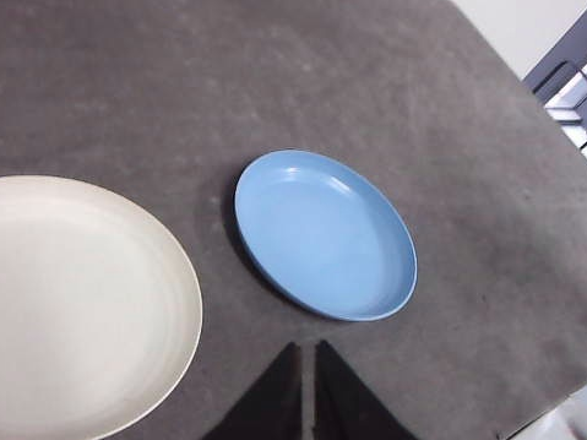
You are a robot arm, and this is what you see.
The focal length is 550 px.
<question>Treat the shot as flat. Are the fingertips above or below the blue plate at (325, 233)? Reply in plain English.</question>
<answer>In the shot, the fingertips are below the blue plate at (325, 233).</answer>
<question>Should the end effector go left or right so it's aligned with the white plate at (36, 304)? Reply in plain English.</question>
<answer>Going by the photo, left.</answer>
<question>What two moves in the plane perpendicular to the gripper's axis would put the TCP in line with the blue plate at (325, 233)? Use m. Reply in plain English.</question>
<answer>You'd move 0.015 m right and 0.132 m down.</answer>
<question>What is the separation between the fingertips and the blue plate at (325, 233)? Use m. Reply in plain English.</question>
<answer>That's about 0.435 m.</answer>
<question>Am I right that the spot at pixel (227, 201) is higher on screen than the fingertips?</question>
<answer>Yes.</answer>
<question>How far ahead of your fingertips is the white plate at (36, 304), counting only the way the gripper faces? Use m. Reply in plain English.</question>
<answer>Around 0.236 m forward.</answer>
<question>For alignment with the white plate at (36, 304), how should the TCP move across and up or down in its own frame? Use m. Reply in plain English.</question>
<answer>Shift 0.189 m left and 0.115 m down.</answer>
